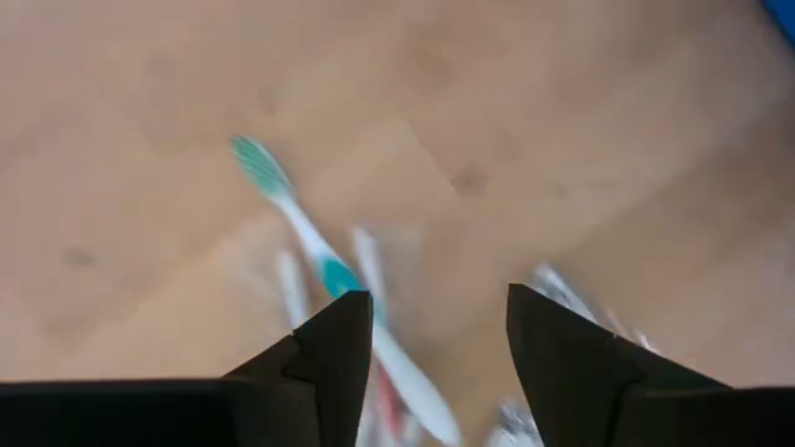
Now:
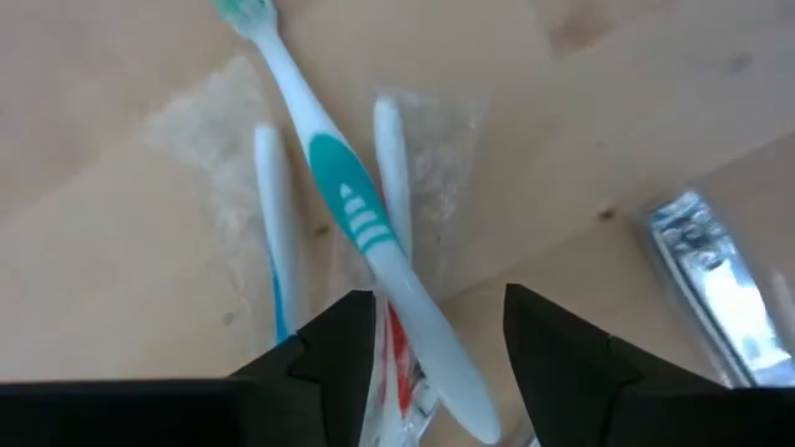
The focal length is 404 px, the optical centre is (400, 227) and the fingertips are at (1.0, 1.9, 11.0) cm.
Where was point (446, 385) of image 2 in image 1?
[420, 409]
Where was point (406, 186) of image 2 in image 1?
[382, 279]
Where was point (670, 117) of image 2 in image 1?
[530, 223]
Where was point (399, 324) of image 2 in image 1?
[387, 375]
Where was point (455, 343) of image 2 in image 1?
[422, 378]
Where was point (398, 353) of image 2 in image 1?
[388, 395]
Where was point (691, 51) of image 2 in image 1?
[534, 188]
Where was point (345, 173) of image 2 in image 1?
[340, 275]
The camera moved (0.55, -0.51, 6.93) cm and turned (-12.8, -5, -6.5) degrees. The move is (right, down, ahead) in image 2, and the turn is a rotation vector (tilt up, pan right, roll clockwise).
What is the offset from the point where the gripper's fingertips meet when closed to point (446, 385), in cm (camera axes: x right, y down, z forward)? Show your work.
Same point in image 1: (420, 409)
Lens distortion: small
With the camera's turn undone = (420, 409) rotated by (12.8, 5, 6.5) degrees = (438, 313)
Shift in y = 313 - 385 = -72 px
Pixels from centre = 313 - 227 = 86 px
Depth = (focal length × move down - pixels from centre × move ahead) / shift = (404 × (-0.51) - 86 × 6.93) / (-72) = (-206.04 - 595.98) / (-72) = -802.02 / (-72) = 11.1 cm
Right of the camera = (x - centre x) × depth / focal length = (446 - 400) × 11.1 / 404 = 1.3 cm
Down from the camera = (y - centre y) × depth / focal length = (385 - 227) × 11.1 / 404 = 4.3 cm
From the fingertips = (right, down, depth) - fingertips = (1.3, 4.3, 11.1) - (1.0, 1.9, 11.0) = (0.3, 2.4, 0.1) cm
Between the fingers? no
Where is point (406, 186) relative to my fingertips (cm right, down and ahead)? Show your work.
Same point in image 1: (382, 279)
Lens distortion: small, but the point shifts too little to triangulate reliably
Depth by eye ≈ 11.1 cm
Right of the camera = (x - centre x) × depth / focal length = (406 - 400) × 11.1 / 404 = 0.2 cm
Down from the camera = (y - centre y) × depth / focal length = (186 - 227) × 11.1 / 404 = -1.1 cm
From the fingertips = (right, down, depth) - fingertips = (0.2, -1.1, 11.1) - (1.0, 1.9, 11.0) = (-0.8, -3.0, 0.1) cm
Between the fingers? no
